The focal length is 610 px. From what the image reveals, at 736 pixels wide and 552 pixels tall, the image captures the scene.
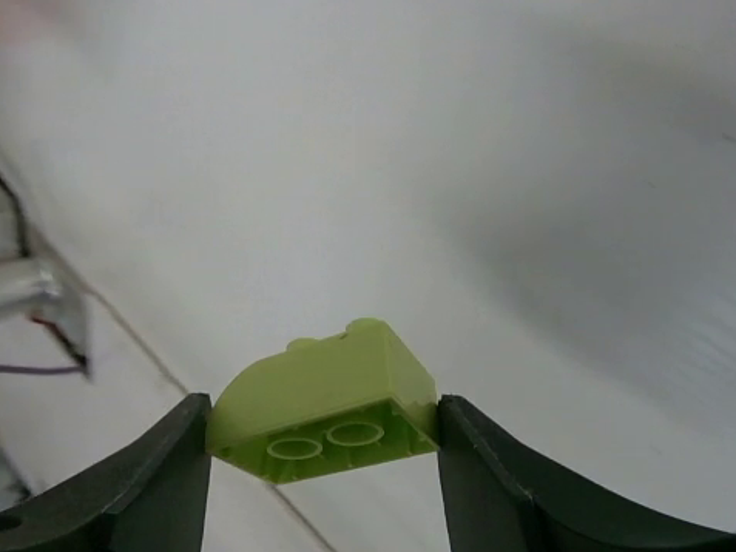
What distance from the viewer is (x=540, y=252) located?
24.3 cm

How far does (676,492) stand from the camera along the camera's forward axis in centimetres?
23.4

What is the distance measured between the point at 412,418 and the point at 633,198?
133mm

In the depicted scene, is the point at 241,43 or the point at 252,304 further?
the point at 252,304

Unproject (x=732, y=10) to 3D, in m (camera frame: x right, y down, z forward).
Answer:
(0.103, -0.075, 0.182)

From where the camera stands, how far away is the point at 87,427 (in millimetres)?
683

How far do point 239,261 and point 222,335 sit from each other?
70 millimetres

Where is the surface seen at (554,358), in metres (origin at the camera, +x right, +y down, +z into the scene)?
(0.077, 0.034, 0.253)

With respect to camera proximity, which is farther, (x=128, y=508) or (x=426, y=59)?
(x=426, y=59)

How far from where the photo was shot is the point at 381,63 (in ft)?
0.88

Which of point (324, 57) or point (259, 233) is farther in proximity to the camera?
point (259, 233)

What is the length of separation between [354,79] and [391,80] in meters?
0.02

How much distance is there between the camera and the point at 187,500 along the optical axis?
0.364 feet

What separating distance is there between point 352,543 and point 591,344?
23.8 cm

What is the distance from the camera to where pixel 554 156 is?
22.8 cm

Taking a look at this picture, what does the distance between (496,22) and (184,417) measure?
181 millimetres

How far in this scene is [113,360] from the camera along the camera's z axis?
561 millimetres

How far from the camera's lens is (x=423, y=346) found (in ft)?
0.98

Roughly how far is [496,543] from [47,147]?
0.54m

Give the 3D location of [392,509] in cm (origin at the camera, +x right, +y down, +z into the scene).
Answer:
(1.5, 14.0, 35.5)

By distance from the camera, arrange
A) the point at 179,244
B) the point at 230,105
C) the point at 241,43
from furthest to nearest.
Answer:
the point at 179,244, the point at 230,105, the point at 241,43

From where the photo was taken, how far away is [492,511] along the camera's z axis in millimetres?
93

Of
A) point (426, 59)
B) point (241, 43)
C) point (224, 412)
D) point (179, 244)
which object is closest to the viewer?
point (224, 412)
